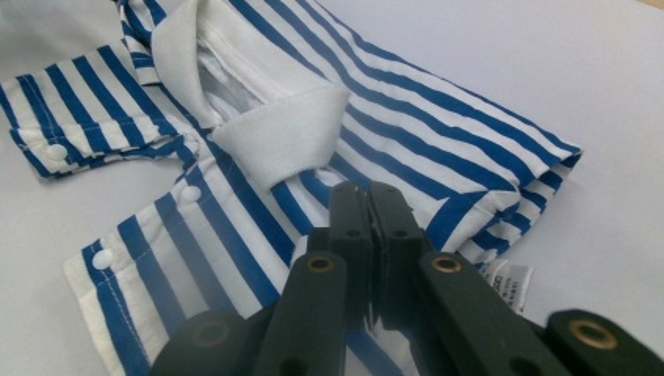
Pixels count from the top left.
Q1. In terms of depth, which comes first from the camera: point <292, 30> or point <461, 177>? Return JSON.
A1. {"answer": "point <461, 177>"}

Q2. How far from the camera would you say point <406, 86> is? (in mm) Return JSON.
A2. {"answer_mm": 208}

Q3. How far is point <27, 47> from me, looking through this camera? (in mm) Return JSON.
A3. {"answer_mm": 272}

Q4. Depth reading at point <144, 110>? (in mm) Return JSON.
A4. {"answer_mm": 221}

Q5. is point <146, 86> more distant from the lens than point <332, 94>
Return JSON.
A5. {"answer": true}

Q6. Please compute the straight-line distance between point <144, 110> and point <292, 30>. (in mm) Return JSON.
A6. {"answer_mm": 110}

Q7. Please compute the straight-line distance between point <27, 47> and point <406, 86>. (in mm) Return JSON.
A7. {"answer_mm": 301}

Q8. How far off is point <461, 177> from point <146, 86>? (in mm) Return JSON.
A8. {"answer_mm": 212}

